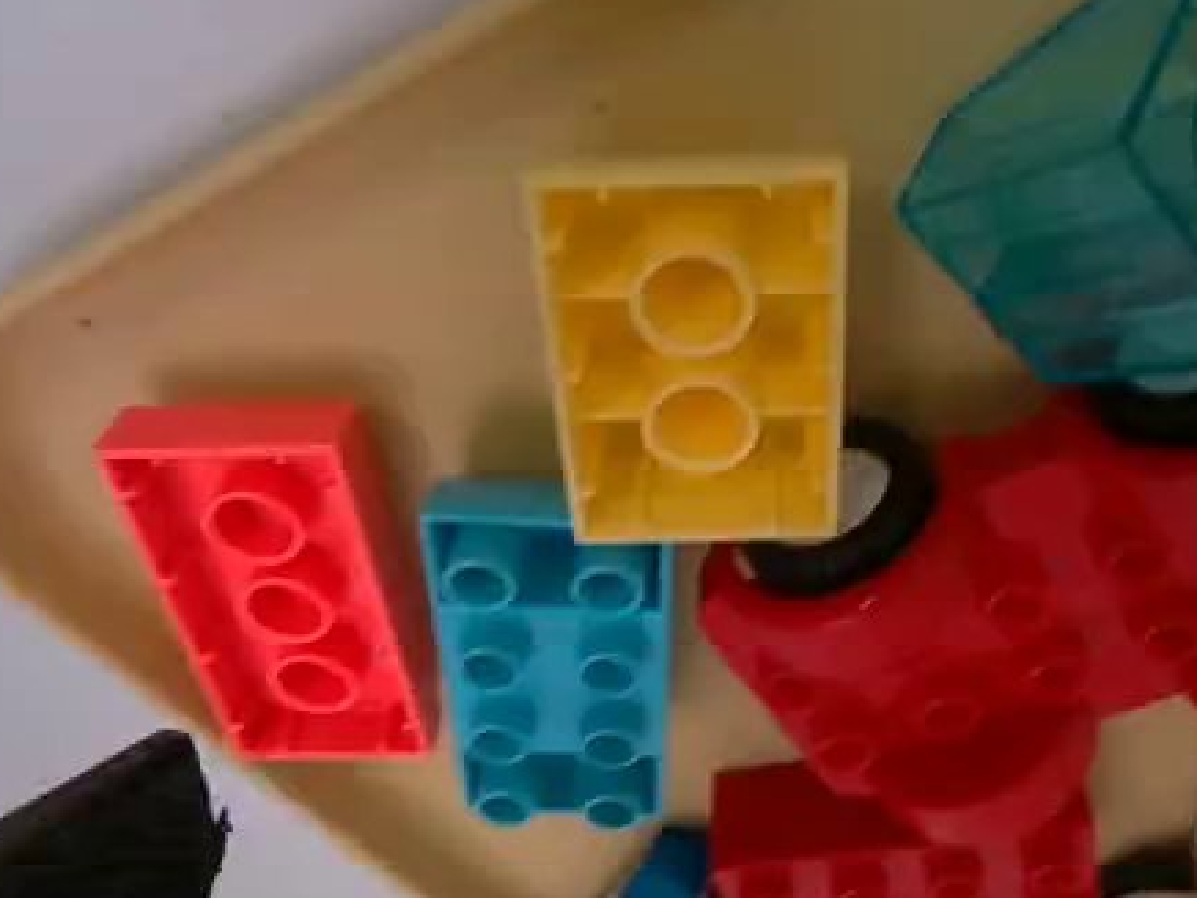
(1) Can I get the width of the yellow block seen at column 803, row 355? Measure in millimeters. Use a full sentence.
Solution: The span of the yellow block seen at column 803, row 355 from edge to edge is 32 millimeters.
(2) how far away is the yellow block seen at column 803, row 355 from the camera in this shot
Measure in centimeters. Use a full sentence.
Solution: The yellow block seen at column 803, row 355 sits 12.4 centimeters from the camera.
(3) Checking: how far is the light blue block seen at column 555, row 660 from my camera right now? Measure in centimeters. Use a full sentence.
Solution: The range from the camera to the light blue block seen at column 555, row 660 is 15.1 centimeters.
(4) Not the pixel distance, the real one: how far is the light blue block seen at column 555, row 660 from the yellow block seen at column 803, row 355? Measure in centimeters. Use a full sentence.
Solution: The estimated distance from the yellow block seen at column 803, row 355 to the light blue block seen at column 555, row 660 is 6.0 centimeters.
